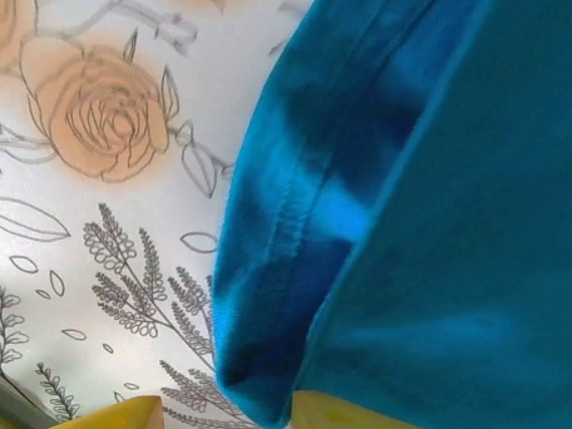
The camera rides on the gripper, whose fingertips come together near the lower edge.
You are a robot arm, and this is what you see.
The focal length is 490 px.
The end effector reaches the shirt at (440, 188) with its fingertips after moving 4 cm right, 4 cm up and 2 cm forward.
